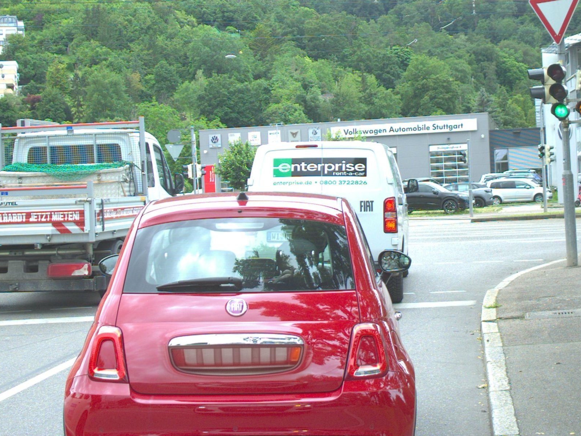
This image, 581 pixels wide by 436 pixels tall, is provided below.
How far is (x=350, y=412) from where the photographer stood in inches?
204

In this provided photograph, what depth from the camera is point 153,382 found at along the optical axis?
5240 mm

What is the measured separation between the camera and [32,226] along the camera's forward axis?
14195mm

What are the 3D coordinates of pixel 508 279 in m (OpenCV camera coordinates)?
(3.18, 0.89, 18.21)

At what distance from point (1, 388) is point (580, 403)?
14.3ft

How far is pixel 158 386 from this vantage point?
526 centimetres

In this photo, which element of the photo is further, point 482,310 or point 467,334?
point 482,310

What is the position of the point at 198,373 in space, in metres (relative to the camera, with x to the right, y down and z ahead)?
(-0.40, 0.66, 5.35)

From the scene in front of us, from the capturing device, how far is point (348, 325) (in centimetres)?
541

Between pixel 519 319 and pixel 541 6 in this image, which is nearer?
pixel 519 319

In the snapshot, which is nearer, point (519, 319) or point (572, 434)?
point (572, 434)

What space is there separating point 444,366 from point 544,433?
3.17 m

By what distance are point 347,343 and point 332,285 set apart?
0.63 meters

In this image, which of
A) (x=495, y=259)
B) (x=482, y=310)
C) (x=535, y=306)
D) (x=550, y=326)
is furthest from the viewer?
(x=495, y=259)

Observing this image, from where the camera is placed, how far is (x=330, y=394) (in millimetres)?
5211

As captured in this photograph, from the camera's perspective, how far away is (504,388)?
884 cm

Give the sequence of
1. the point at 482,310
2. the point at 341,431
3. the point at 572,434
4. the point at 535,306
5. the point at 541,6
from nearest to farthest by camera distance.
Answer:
the point at 341,431, the point at 572,434, the point at 535,306, the point at 482,310, the point at 541,6

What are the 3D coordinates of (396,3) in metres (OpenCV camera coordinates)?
(3.02, -6.03, 35.33)

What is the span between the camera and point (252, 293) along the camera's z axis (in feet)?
23.3

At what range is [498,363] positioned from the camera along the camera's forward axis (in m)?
10.0

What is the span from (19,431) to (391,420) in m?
3.51

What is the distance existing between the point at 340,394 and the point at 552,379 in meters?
4.22

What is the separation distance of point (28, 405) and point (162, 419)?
391 cm
